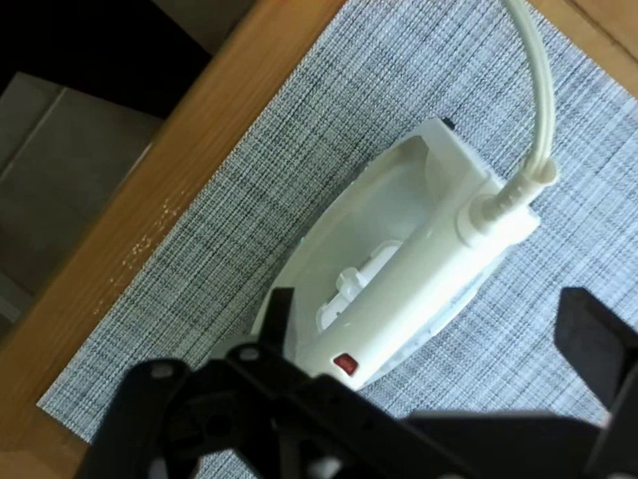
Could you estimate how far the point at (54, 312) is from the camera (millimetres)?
358
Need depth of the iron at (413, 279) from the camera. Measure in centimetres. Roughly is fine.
22
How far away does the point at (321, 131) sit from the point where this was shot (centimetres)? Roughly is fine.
32
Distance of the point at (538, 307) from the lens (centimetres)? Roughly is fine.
34
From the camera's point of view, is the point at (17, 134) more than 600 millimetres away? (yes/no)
yes
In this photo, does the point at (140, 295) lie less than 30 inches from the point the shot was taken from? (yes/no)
yes
